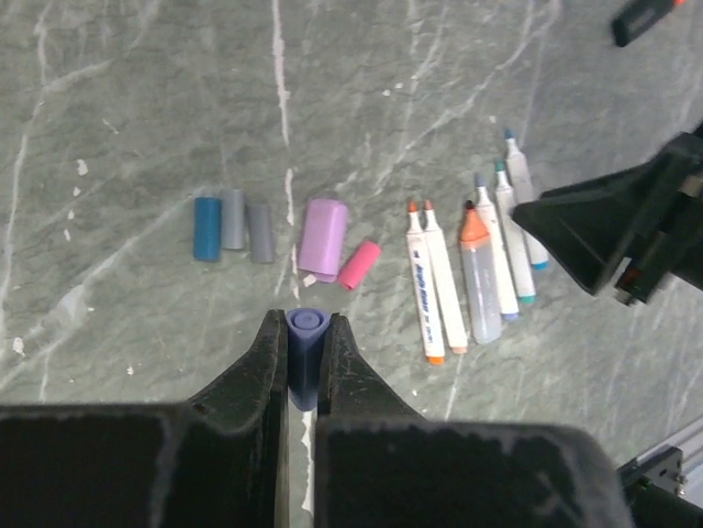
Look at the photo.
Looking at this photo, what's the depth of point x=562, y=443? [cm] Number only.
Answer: 3
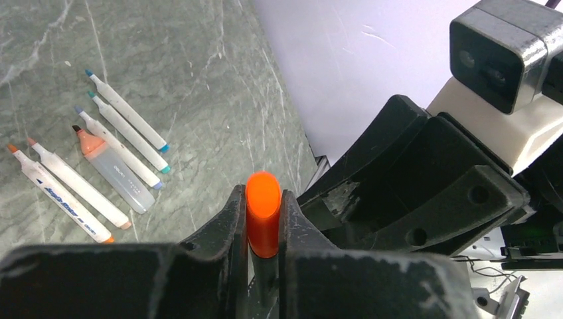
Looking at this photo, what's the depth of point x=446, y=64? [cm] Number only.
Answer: 57
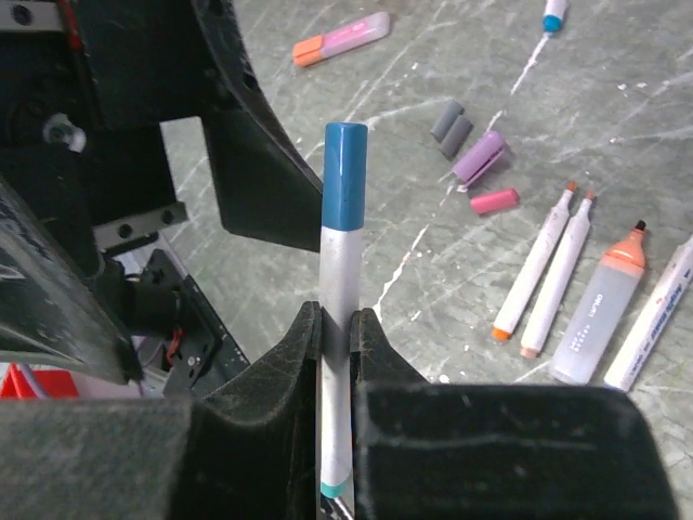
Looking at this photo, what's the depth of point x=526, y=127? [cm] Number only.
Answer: 33
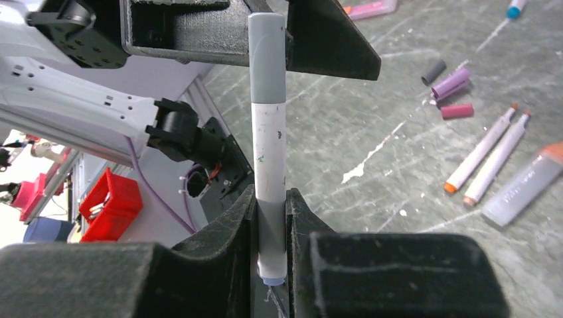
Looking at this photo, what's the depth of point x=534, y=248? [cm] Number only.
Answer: 25
